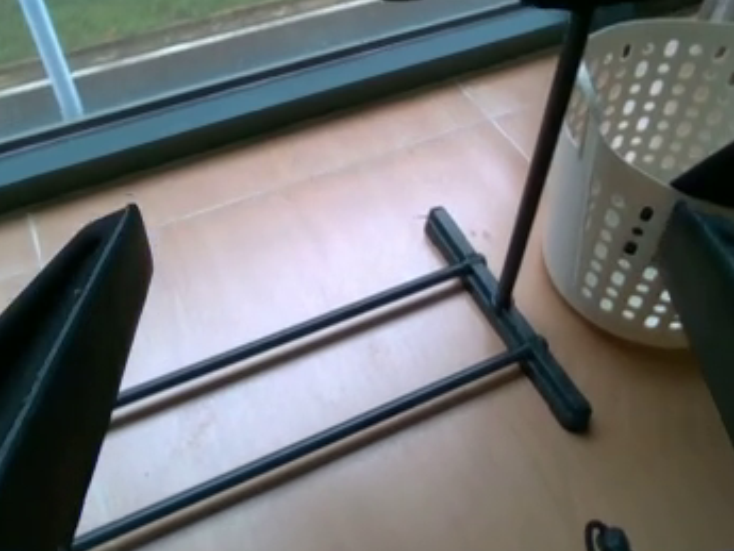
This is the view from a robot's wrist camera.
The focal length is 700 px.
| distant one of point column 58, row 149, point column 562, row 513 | point column 58, row 149 |
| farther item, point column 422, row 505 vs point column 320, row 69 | point column 320, row 69 |
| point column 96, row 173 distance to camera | 1.27 metres |
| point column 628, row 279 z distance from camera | 0.95 metres |
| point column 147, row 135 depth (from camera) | 1.28 metres |
